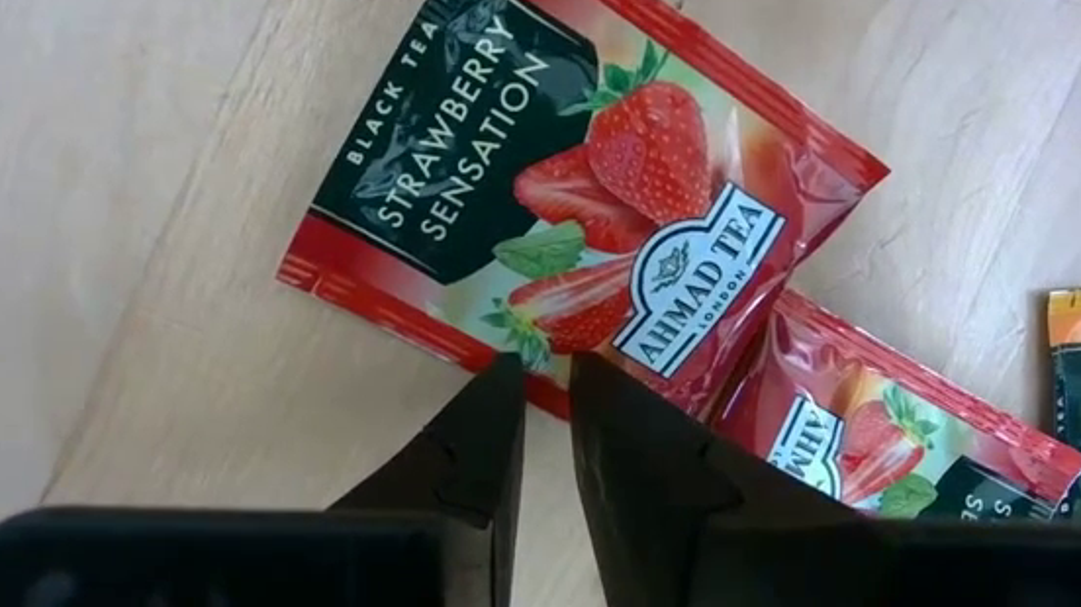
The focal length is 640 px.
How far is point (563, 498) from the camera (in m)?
0.109
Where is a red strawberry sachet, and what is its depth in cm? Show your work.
Pixel: (584, 192)
Edge pixels: (384, 72), (745, 345)
Size in pixels = √((745 − 384)² + (345 − 72)²) = 453 px
Real size ≈ 7.2 cm
Distance from the camera = focal length × real size / size in pixels = 640 × 7.2 / 453 = 10.2 cm
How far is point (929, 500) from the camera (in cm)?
11.7
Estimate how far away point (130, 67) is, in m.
0.091
